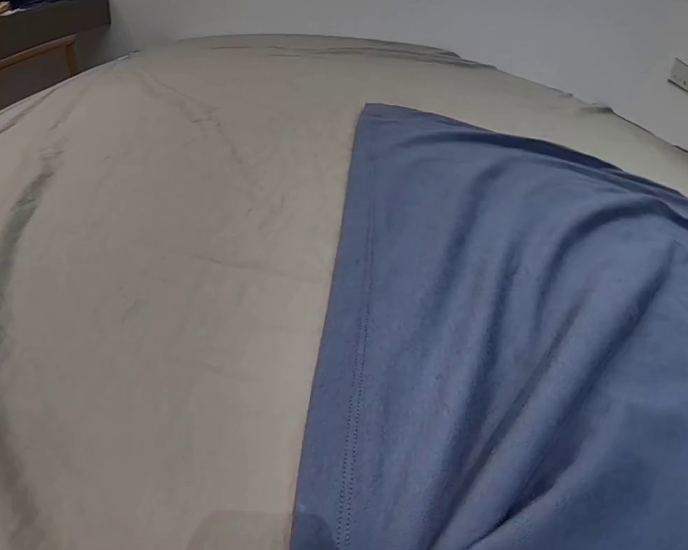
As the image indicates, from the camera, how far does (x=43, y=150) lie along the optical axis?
0.36 m

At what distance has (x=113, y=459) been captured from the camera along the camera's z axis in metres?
0.12

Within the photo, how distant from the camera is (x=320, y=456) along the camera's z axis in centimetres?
13.2

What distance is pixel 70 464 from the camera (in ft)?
0.38

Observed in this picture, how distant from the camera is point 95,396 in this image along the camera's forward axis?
14.0cm

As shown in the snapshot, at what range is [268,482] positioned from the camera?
121 millimetres

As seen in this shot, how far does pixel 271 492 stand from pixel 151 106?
51.0 centimetres

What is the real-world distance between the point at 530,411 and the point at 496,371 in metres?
0.03

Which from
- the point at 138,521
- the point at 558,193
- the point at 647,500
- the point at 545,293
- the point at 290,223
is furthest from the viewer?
the point at 558,193

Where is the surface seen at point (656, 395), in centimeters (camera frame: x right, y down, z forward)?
(18.5, 5.7, 18.1)

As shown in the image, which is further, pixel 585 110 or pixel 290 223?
pixel 585 110

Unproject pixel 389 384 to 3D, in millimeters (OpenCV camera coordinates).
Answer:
(20, 46, 166)

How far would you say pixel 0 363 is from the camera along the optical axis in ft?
0.48

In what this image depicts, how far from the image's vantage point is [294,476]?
0.12 metres

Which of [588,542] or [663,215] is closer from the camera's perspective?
[588,542]

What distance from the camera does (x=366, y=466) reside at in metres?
0.14

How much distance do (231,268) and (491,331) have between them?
0.14 m

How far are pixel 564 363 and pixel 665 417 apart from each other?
0.07m

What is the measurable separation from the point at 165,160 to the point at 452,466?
31.9cm

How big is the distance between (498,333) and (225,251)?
0.15 metres

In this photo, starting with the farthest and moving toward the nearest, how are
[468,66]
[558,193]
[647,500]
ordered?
[468,66], [558,193], [647,500]

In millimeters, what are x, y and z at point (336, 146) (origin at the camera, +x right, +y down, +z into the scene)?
(-6, -120, 361)

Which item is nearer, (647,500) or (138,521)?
(138,521)
